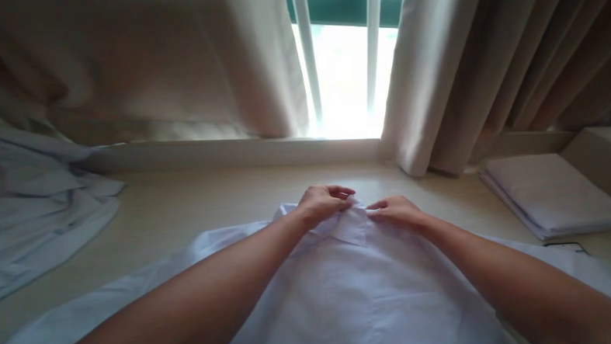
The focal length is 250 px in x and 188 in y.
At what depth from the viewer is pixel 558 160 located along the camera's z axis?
43.3 cm

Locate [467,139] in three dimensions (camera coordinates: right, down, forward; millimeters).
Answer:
(339, -99, 465)

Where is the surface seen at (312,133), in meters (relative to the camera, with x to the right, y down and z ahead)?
(0.023, -0.142, 0.725)

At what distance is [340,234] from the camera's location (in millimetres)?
430

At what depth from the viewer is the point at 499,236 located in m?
0.39

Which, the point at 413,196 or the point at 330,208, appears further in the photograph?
the point at 413,196

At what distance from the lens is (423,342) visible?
26.5 centimetres

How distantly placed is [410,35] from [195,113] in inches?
19.93

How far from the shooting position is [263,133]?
0.63 meters

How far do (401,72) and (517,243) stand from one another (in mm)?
478

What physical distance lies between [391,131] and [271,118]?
26.7 cm

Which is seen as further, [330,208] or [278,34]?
[278,34]

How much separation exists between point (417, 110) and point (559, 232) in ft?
1.33

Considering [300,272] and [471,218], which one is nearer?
[300,272]

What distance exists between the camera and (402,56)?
437 millimetres

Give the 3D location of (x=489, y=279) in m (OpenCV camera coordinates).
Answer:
(0.181, 0.146, 0.198)

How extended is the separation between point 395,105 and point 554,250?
482 millimetres

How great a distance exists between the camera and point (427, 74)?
15.84 inches

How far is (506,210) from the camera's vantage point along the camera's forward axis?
1.395ft

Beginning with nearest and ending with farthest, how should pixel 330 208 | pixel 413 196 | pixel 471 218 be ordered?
pixel 330 208, pixel 471 218, pixel 413 196

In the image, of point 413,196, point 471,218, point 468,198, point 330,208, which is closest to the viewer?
point 330,208

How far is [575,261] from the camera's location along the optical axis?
0.954ft

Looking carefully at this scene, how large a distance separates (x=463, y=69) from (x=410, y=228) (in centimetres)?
35.5
